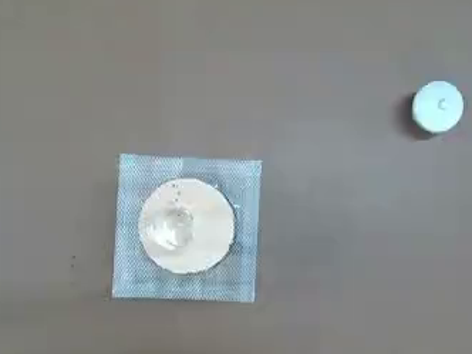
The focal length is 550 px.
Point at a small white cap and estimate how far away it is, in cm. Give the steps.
Position in the image: (438, 105)
Edges: (413, 107), (464, 107)
Size in the image = 464 - 413 = 51 px
Actual size ≈ 5.2 cm
Depth = focal length × actual size / size in the image = 550 × 5.2 / 51 = 56.1 cm
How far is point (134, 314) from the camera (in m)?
0.613
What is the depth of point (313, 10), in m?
0.586
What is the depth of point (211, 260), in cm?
48.0
